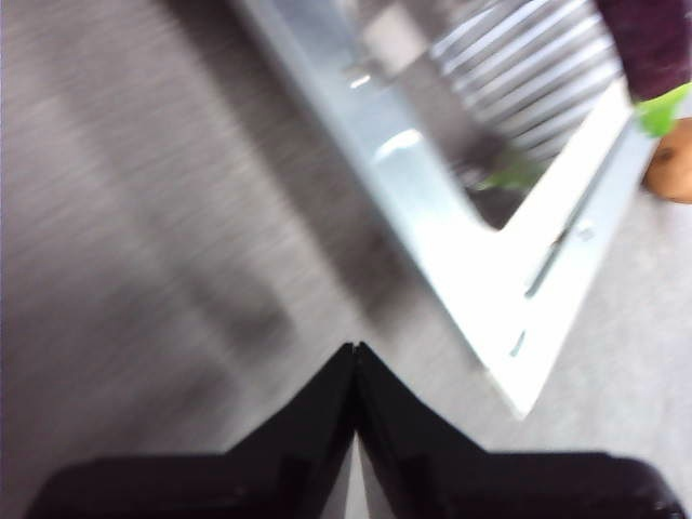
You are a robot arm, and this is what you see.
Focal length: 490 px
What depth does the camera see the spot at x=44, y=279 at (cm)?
11cm
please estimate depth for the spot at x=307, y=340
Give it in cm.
16cm
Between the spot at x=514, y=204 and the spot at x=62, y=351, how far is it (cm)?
15cm
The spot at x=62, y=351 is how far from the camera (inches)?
4in
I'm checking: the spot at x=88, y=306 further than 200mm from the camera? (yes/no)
no
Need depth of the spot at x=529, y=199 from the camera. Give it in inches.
7in
